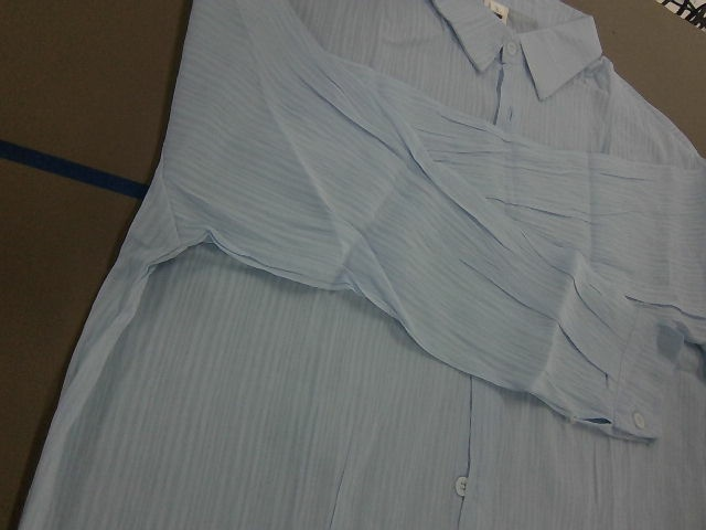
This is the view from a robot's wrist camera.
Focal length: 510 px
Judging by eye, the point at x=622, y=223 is 47 centimeters from the camera.
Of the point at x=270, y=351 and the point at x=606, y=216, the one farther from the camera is the point at x=606, y=216.
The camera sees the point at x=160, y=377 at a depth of 29 centimeters.
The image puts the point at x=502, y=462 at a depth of 36 centimeters.
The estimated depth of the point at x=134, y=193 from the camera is 31 centimeters.
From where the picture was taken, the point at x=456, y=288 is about 38 centimeters away.
